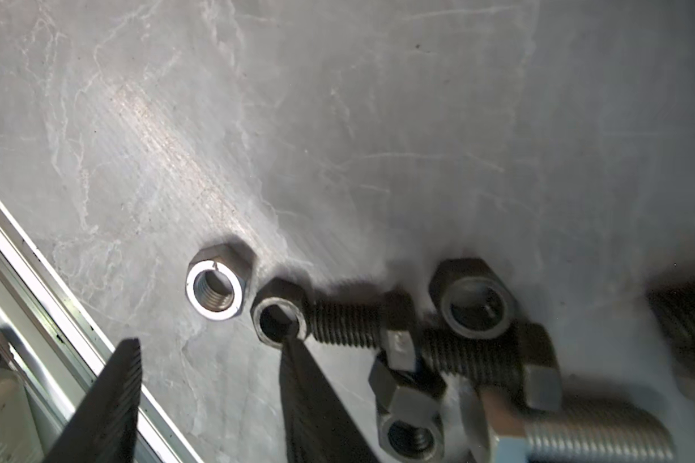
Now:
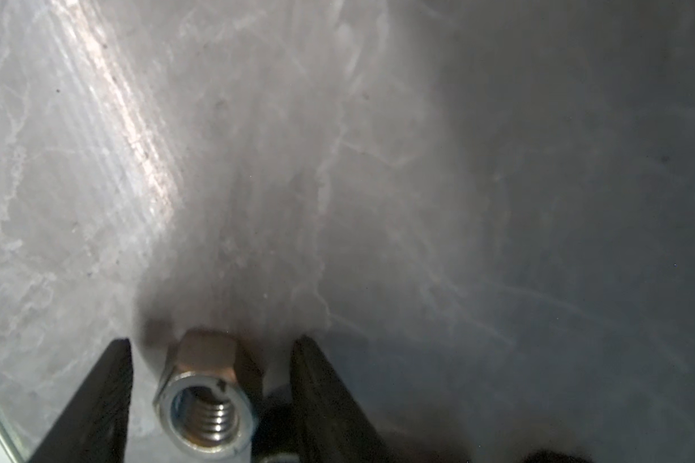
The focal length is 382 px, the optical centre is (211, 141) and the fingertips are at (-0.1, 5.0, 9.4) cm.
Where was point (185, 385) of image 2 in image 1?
[197, 272]
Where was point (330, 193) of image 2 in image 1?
[247, 135]
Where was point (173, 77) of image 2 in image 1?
[147, 102]
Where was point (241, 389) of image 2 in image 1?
[228, 266]
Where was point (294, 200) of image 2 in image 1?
[230, 146]
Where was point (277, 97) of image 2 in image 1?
[202, 93]
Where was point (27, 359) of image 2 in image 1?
[118, 302]
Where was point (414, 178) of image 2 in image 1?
[288, 109]
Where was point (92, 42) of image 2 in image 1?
[104, 99]
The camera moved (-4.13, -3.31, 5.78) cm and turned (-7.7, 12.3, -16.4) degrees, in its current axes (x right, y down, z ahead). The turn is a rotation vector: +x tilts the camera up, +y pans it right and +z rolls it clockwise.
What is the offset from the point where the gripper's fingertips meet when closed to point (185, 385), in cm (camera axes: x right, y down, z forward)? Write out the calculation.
Same point in image 1: (197, 272)
Lens distortion: small
Without the rotation = (197, 272) rotated by (7.7, -12.3, 16.4) degrees = (86, 200)
Shift in y = 200 - 385 = -185 px
Pixels from centre = 200 - 141 = 59 px
Depth = (focal length × move down - pixels from centre × move ahead) / shift = (382 × (-3.31) - 59 × 5.78) / (-185) = (-1264.42 - 341.02) / (-185) = -1605.44 / (-185) = 8.7 cm
Right of the camera ≈ -0.6 cm
Down from the camera ≈ 5.2 cm
From the fingertips = (right, down, depth) - fingertips = (-0.6, 5.2, 8.7) - (-0.1, 5.0, 9.4) = (-0.5, 0.2, -0.7) cm
Would the fingertips close on that exact spot? yes
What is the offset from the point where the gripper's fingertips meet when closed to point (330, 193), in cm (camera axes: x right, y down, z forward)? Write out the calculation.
Same point in image 1: (247, 135)
Lens distortion: small
Without the rotation = (247, 135) rotated by (7.7, -12.3, 16.4) degrees = (173, 82)
Shift in x = 173 - 330 = -157 px
Pixels from centre = 173 - 211 = -38 px
Depth = (focal length × move right - pixels from centre × move ahead) / shift = (382 × (-4.13) - (-38) × 5.78) / (-157) = (-1577.66 - (-219.64)) / (-157) = -1358.02 / (-157) = 8.6 cm
Right of the camera = (x - centre x) × depth / focal length = (330 - 211) × 8.6 / 382 = 2.7 cm
Down from the camera = (y - centre y) × depth / focal length = (193 - 141) × 8.6 / 382 = 1.2 cm
From the fingertips = (right, down, depth) - fingertips = (2.7, 1.2, 8.6) - (-0.1, 5.0, 9.4) = (2.8, -3.8, -0.8) cm
Would the fingertips close on that exact spot? no
